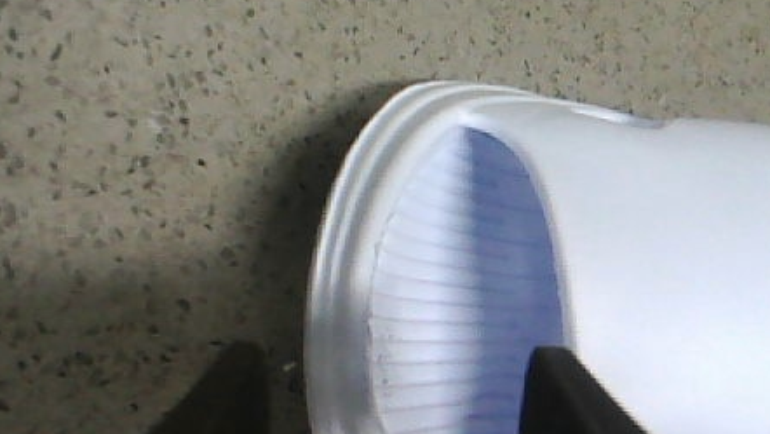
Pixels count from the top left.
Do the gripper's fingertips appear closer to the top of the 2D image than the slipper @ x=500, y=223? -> no
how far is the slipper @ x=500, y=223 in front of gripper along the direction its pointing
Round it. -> approx. 3 in
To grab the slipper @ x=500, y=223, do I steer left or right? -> right
